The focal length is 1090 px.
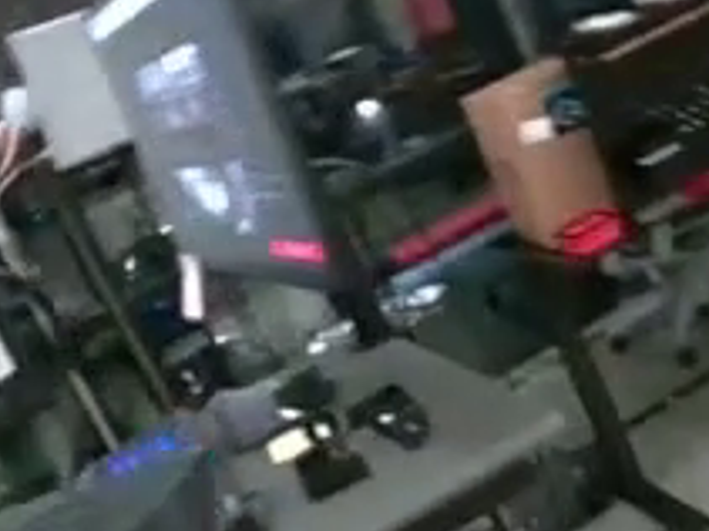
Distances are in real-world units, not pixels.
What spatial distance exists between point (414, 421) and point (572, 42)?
1.443 m

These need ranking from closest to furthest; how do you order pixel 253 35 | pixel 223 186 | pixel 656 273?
pixel 253 35
pixel 223 186
pixel 656 273

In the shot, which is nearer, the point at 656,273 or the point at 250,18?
the point at 250,18

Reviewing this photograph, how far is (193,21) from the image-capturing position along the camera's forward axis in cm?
101.8

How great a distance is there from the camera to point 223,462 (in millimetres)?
1213

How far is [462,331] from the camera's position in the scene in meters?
3.615

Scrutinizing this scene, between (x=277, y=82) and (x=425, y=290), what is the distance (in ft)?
6.284

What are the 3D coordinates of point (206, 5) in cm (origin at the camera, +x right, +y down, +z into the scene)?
(-12.3, -22.3, 97.3)

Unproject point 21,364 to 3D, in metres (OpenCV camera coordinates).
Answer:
(-0.935, 0.287, 3.268)

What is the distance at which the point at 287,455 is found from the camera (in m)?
1.169

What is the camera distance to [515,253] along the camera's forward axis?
2680mm

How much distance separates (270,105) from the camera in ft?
3.064

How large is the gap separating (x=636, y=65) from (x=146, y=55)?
140.1 centimetres

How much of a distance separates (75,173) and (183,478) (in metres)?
3.510

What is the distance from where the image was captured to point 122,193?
3.660 m

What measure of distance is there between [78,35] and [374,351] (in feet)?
7.106

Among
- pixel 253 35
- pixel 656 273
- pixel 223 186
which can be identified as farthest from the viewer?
pixel 656 273

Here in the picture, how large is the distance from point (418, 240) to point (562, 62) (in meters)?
0.608

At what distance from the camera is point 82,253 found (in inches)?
139.44

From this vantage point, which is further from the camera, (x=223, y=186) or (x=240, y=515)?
(x=223, y=186)

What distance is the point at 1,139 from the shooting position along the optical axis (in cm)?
331.3

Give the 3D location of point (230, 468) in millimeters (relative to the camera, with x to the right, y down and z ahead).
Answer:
(-130, 220, 1202)
